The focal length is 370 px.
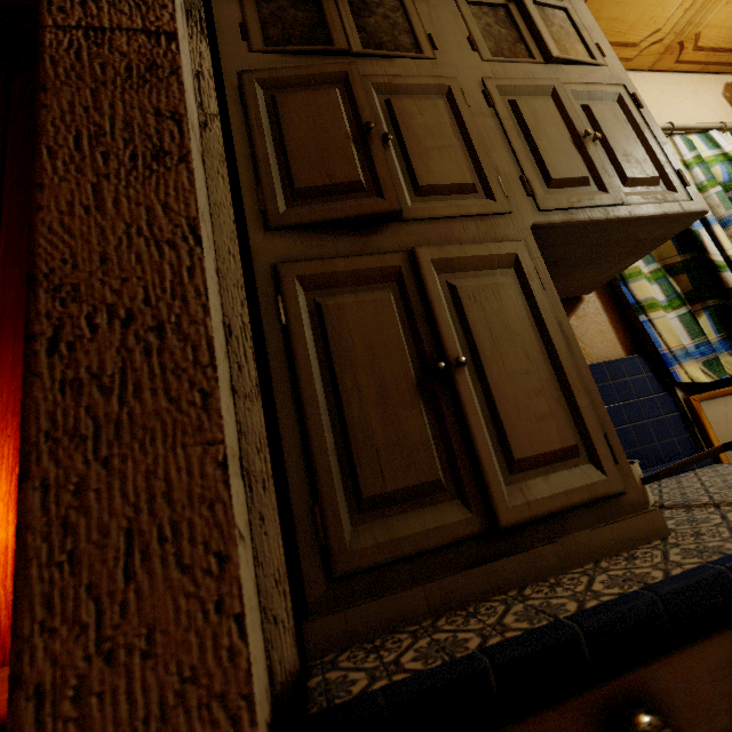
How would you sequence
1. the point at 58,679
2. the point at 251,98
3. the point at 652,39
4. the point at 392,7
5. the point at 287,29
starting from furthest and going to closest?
1. the point at 652,39
2. the point at 392,7
3. the point at 287,29
4. the point at 251,98
5. the point at 58,679

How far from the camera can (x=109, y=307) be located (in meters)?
0.50

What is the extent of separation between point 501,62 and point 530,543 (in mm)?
1339

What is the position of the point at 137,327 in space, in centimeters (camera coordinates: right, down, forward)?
(-31, -5, 49)

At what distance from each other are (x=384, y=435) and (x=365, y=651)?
321 mm

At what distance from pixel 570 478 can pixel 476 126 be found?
921mm

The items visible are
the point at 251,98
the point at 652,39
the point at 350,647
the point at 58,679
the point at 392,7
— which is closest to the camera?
the point at 58,679

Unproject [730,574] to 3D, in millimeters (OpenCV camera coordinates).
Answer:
(515, 295, 517)

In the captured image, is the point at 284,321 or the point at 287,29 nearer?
the point at 284,321

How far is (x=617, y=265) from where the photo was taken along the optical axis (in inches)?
50.6

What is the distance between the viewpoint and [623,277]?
1.50 metres

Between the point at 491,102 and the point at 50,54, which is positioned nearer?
the point at 50,54

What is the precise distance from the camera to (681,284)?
1.60 meters

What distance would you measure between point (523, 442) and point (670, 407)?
1.09 meters

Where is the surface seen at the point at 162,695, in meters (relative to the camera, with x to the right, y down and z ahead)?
(-0.21, 0.34, 0.38)

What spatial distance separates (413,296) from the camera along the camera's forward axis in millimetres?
782

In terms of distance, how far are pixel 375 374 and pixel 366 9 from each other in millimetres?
1152

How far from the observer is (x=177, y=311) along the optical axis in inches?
20.1

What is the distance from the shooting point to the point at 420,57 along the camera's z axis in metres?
1.06

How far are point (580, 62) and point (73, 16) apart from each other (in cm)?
137

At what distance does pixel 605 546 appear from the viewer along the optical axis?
0.67 m

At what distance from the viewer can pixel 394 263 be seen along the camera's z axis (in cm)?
80
